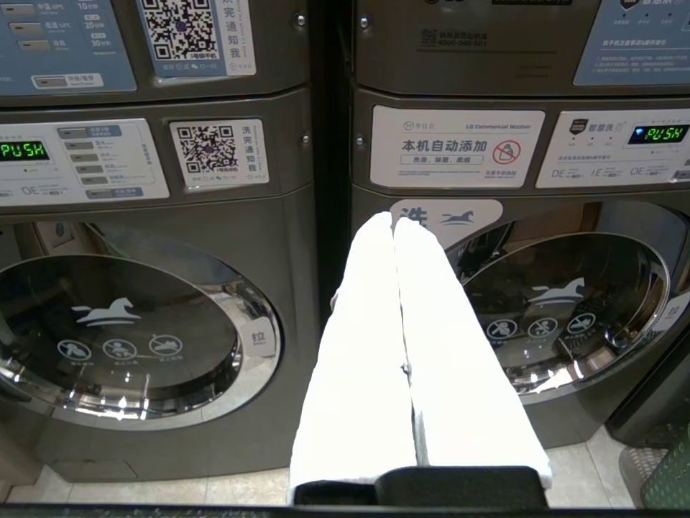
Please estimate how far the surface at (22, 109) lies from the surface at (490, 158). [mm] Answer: 508 millimetres
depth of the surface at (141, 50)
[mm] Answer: 450 millimetres
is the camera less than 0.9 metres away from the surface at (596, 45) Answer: Yes
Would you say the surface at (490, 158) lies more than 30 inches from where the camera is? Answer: No
